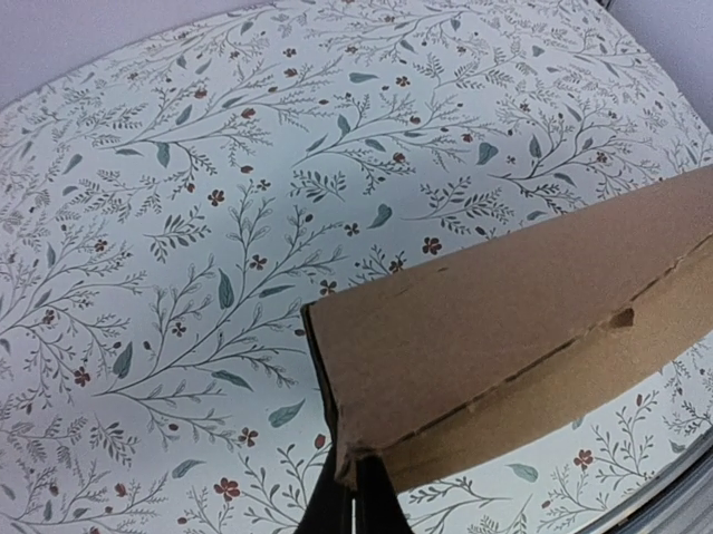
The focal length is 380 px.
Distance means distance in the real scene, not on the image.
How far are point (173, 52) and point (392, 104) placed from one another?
305 millimetres

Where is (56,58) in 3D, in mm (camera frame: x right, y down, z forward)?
(-446, -309, 383)

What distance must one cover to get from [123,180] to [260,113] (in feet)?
0.530

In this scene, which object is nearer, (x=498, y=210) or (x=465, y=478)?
(x=465, y=478)

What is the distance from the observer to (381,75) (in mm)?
389

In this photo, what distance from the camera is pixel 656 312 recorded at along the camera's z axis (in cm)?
10.6

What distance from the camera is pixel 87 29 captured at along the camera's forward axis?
0.371 metres

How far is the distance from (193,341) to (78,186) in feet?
0.774

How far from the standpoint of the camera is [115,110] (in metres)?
0.375

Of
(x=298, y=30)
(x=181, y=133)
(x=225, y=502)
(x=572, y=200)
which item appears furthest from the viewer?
(x=298, y=30)

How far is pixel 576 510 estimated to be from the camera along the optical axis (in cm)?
23.5

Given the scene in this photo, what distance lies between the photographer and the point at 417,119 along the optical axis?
36.5 centimetres

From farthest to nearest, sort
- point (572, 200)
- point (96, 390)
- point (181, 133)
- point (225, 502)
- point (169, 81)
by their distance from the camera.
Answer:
point (169, 81), point (181, 133), point (572, 200), point (96, 390), point (225, 502)

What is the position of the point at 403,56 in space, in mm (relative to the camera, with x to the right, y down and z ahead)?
(56, -250, 403)

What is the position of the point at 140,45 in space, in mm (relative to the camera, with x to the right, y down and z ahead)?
(-312, -320, 423)

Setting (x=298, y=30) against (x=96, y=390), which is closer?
(x=96, y=390)

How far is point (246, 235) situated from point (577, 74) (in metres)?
0.468

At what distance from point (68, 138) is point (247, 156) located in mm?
260

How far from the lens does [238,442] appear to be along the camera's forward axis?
0.257 metres

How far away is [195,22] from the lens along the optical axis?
436 millimetres

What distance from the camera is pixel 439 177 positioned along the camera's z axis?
1.117ft

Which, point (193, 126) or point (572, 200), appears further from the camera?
point (193, 126)

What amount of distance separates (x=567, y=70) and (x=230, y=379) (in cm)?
53.5
